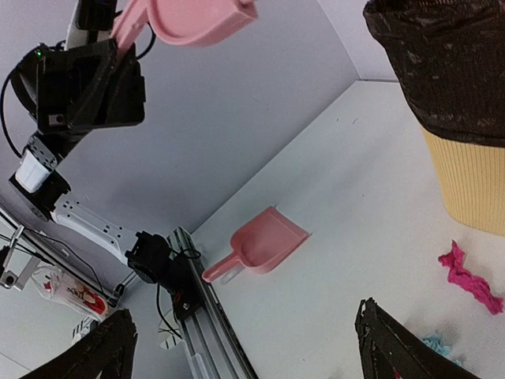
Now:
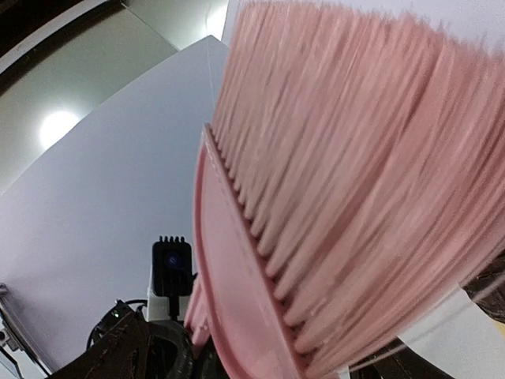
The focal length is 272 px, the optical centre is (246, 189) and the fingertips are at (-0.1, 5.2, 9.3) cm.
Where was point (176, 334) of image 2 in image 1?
[101, 44]
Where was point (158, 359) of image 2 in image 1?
[75, 83]
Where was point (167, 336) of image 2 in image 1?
[90, 52]
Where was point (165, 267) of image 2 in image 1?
[92, 1]
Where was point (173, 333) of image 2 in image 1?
[97, 46]
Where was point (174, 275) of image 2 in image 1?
[99, 10]
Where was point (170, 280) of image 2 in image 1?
[95, 14]
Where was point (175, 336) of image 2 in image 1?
[100, 46]
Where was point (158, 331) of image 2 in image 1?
[80, 52]
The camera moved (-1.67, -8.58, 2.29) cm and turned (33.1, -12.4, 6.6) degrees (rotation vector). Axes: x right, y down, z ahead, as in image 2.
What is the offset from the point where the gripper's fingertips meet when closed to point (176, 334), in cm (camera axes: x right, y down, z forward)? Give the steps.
Same point in image 1: (101, 44)
Lens distortion: too large to triangulate
Depth ≈ 15.0 cm
Right of the camera ≈ -4.4 cm
Down from the camera ≈ 9.1 cm
From the fingertips = (right, down, depth) - fingertips = (-4.4, 9.1, 15.0) - (-0.1, 5.2, 9.3) = (-4.3, 3.9, 5.7) cm
Is that point where the fingertips would close? no
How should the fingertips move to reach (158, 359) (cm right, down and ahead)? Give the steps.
Same point in image 1: (75, 83)
Lens distortion: too large to triangulate
Depth ≈ 16.6 cm
Right of the camera ≈ -6.5 cm
Down from the camera ≈ 12.5 cm
From the fingertips = (right, down, depth) - fingertips = (-6.5, 12.5, 16.6) - (-0.1, 5.2, 9.3) = (-6.4, 7.3, 7.3) cm
Is that point where the fingertips would close? no
